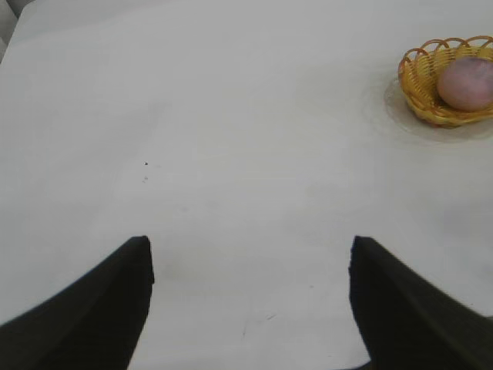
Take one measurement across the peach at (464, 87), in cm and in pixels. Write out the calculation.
Actual span ≈ 5.8 cm
Opposite edges: (464, 57), (464, 110)
Apparent span = 110 - 57 = 53 px
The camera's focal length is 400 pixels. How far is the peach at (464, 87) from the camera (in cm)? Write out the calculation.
Distance from the camera = focal length × actual span / apparent span = 400 × 5.8 / 53 = 43.8 cm
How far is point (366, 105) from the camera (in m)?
0.480
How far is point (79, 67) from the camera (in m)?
0.543
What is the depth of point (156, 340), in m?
0.335
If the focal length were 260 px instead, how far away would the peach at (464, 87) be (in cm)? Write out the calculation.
Distance from the camera = focal length × actual span / apparent span = 260 × 5.8 / 53 = 28.5 cm
